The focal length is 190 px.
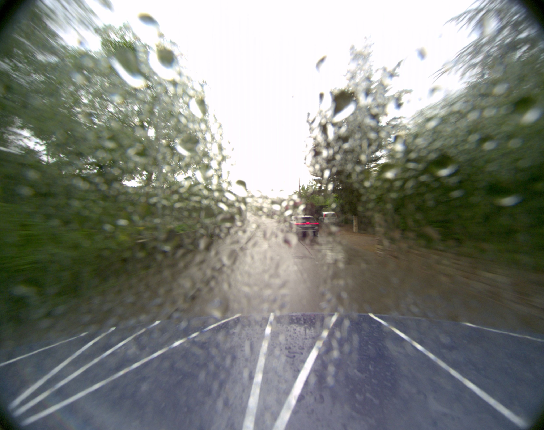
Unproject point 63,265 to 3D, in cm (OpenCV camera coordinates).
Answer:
(-335, 77, 305)

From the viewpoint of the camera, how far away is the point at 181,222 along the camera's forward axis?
11632 millimetres

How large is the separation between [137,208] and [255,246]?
9.05 meters

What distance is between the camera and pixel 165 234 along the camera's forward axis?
687 cm

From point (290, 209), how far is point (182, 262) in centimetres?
1906

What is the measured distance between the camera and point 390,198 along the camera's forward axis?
5.63m

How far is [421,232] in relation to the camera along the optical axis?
458 cm

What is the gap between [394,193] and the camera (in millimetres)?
5266

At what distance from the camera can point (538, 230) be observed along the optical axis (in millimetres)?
2476

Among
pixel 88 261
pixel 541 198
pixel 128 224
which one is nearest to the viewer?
pixel 541 198

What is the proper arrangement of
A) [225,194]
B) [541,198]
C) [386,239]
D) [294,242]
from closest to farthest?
[541,198] < [386,239] < [294,242] < [225,194]

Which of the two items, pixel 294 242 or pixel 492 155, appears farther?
pixel 294 242

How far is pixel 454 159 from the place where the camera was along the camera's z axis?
3222 mm

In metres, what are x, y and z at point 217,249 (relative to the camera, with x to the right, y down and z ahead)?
(-2.61, 1.50, 8.90)

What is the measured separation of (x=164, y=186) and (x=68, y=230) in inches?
1067

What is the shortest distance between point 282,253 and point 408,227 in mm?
4899

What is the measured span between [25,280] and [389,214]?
24.8 ft

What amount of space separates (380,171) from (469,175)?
266 inches

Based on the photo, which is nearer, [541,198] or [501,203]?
[541,198]

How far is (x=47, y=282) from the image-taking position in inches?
111

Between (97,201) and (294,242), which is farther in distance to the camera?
(97,201)

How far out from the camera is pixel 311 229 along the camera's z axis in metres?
12.9

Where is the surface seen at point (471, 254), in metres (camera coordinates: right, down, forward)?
(3.58, 0.67, 3.44)
